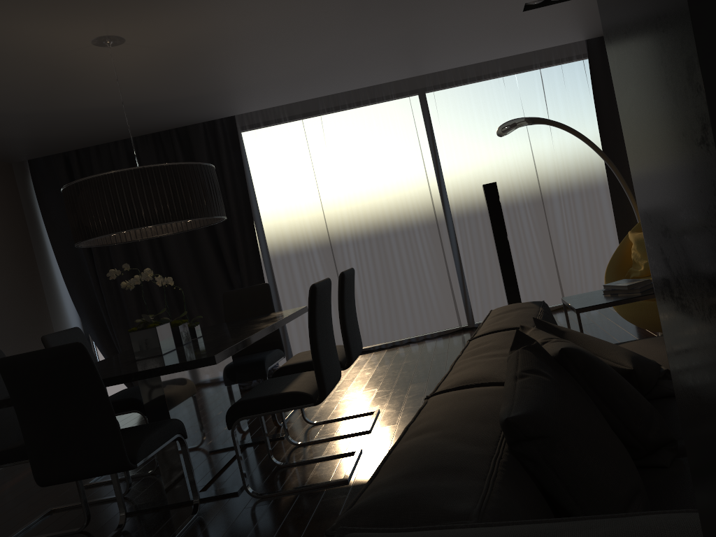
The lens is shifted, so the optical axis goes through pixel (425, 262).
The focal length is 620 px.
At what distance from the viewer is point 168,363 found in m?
2.75

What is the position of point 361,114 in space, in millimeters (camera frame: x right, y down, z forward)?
(-647, -1490, 6188)

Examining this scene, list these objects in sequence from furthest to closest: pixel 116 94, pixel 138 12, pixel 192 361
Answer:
pixel 116 94 → pixel 138 12 → pixel 192 361

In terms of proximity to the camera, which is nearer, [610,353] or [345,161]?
[610,353]

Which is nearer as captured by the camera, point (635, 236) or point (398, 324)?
point (635, 236)

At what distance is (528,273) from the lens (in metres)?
6.26

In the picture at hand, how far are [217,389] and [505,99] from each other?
4.03m

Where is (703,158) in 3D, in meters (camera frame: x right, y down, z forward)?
(0.09, -0.03, 0.19)

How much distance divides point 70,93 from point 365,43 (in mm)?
2019

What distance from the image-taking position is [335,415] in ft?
13.7

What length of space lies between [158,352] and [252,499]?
0.89m

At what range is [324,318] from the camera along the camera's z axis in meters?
3.06

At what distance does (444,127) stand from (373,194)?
99cm

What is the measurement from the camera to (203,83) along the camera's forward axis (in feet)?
14.9

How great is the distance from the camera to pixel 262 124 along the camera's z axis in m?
6.14

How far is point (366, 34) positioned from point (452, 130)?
2.12 metres

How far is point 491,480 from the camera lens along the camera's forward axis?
3.50 feet

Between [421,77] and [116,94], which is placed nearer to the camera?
[116,94]

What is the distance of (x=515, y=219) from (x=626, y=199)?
108 centimetres

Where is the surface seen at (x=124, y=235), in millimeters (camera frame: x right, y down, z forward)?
(-1639, -147, 3344)

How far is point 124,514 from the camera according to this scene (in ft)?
9.85

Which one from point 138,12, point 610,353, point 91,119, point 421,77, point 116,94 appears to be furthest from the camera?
point 421,77

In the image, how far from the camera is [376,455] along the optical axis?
10.6ft
